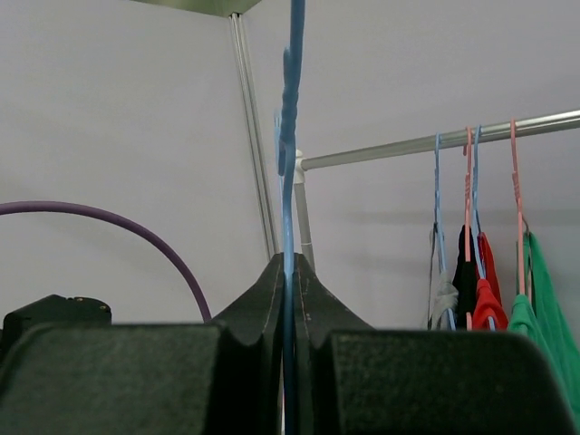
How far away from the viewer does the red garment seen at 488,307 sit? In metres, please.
~0.318 m
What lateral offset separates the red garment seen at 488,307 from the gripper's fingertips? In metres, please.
right 0.180 m
